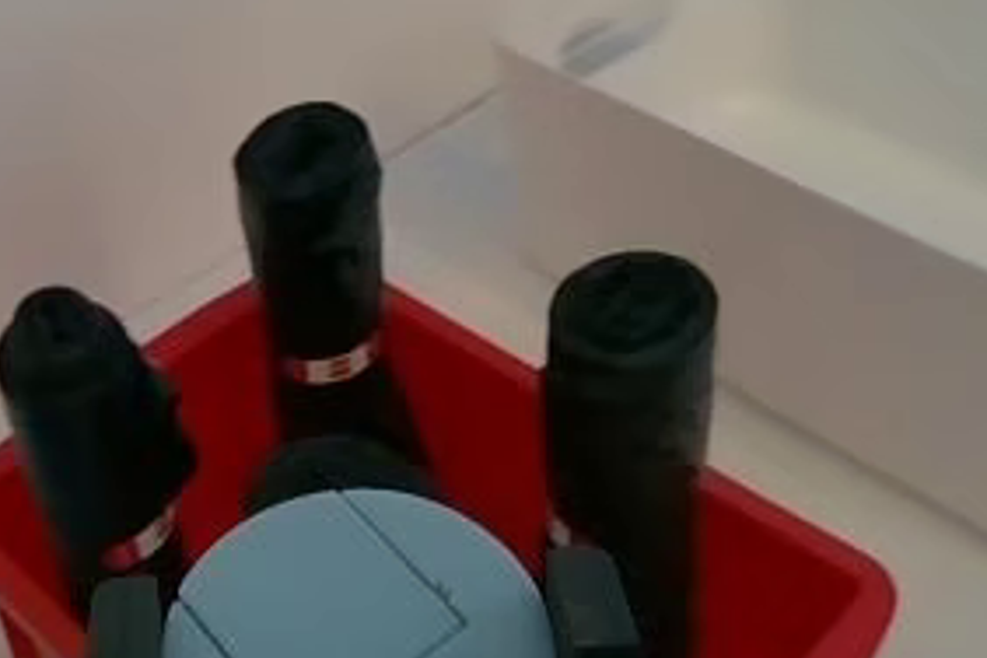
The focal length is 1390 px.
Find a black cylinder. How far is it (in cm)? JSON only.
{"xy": [631, 316], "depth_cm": 34.5}
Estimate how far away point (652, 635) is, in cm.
38.6
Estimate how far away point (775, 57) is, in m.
0.67
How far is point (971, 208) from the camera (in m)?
0.61
